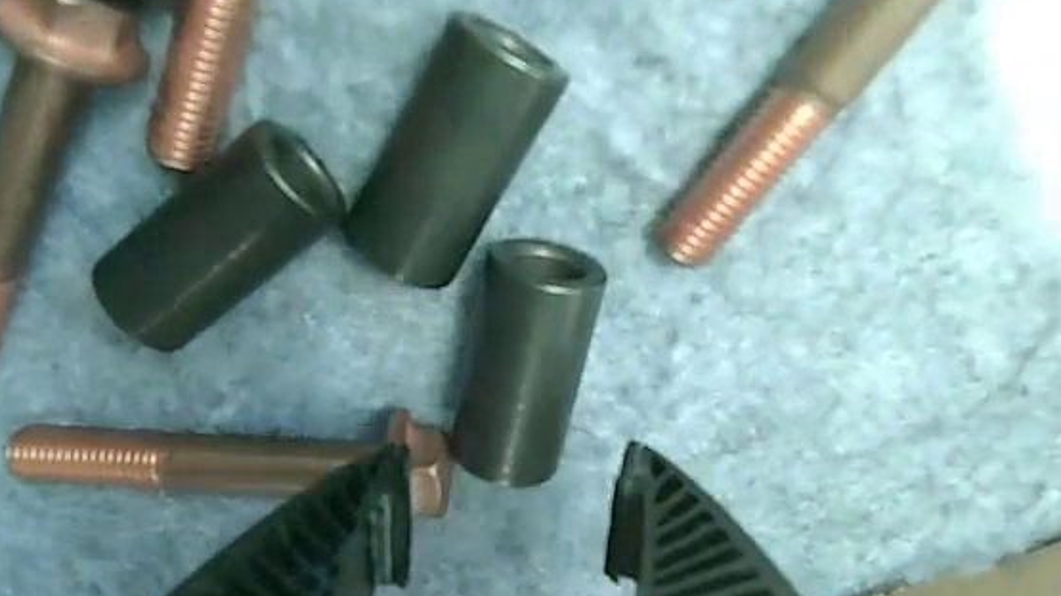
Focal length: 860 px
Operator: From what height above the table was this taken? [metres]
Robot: 0.124
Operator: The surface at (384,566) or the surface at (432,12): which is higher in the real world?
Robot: surface at (384,566)
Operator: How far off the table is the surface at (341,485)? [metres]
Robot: 0.030
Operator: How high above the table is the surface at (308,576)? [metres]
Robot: 0.047
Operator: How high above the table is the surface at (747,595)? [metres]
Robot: 0.049
